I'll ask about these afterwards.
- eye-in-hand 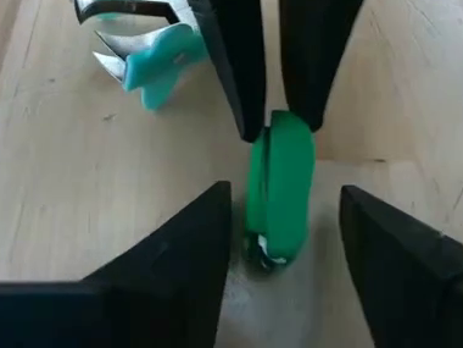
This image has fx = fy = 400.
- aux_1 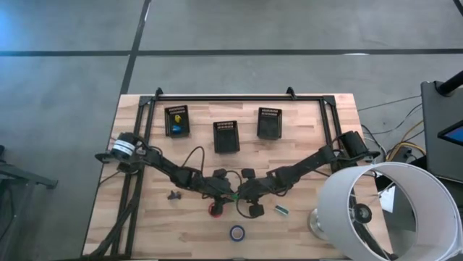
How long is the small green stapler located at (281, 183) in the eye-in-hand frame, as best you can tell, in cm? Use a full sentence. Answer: Lengthwise, the small green stapler located at (281, 183) in the eye-in-hand frame comes in at around 4cm.
